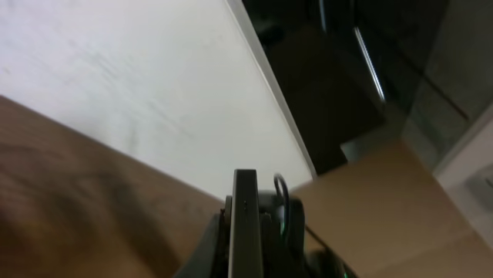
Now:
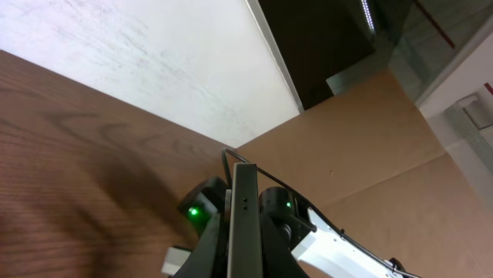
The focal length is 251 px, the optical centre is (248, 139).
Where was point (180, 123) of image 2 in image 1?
[191, 183]
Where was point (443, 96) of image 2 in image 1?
[462, 166]
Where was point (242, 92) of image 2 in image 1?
[255, 156]
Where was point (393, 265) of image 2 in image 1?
out of view
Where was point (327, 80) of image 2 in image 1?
[341, 147]
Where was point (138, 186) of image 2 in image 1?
[140, 252]
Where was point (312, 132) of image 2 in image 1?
[325, 199]
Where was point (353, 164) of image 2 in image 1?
[370, 237]
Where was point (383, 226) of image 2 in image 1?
out of view
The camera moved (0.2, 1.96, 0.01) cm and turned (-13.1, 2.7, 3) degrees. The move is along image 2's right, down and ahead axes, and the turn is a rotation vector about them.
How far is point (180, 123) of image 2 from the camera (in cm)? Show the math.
Same point in image 1: (191, 183)
Lens distortion: small
With the camera's turn undone = (191, 183) rotated by (13.1, -2.7, -3) degrees = (180, 129)
Disparity in y = 129 − 123 = 6 px, too small to triangulate
Depth ≈ 81.8 cm
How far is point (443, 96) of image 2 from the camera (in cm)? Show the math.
Same point in image 1: (462, 166)
Lens distortion: small
With the camera's turn undone = (462, 166) rotated by (13.1, -2.7, -3) degrees = (443, 98)
Disparity in y = 98 − 96 = 2 px, too small to triangulate
Depth ≈ 203.7 cm
